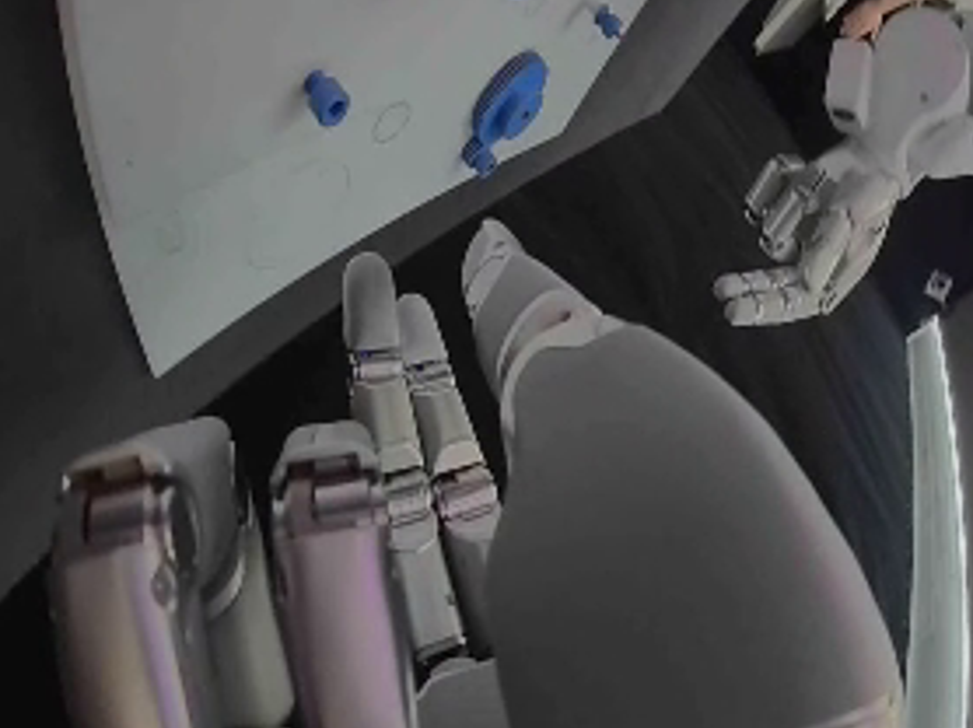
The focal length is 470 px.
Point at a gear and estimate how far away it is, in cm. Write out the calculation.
Position in the image: (509, 96)
Opposite edges: (475, 139), (544, 69)
Span in the image = √((544 − 475)² + (139 − 69)²) = 98 px
Physical span ≈ 5.9 cm
Depth = focal length × physical span / span in the image = 470 × 5.9 / 98 = 28.3 cm
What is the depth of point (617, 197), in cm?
116.3
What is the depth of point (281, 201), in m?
0.187
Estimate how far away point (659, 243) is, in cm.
120.0
